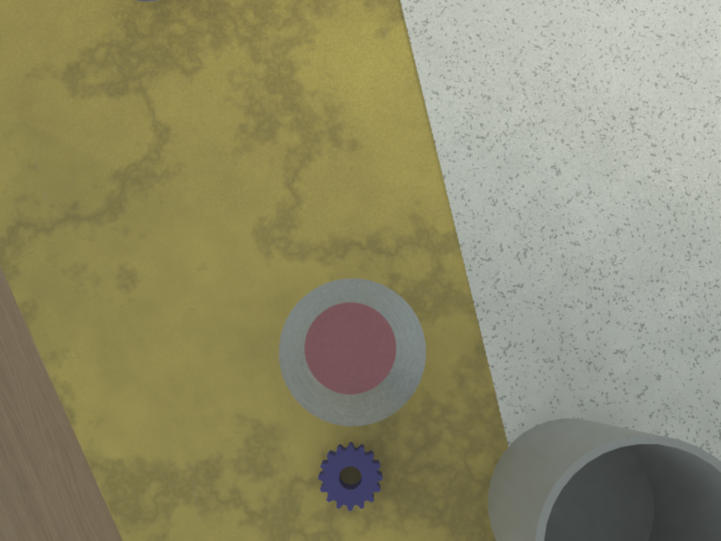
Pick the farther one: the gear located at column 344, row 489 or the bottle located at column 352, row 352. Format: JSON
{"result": "gear"}

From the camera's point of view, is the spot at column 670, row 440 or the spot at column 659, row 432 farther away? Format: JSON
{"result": "spot at column 659, row 432"}

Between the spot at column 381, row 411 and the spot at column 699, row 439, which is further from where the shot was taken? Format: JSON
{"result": "spot at column 699, row 439"}

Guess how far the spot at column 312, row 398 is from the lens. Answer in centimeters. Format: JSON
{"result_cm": 29.8}

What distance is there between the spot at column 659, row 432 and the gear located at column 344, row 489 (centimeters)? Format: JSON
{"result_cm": 15.5}

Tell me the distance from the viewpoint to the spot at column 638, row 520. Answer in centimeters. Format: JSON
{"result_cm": 39.0}

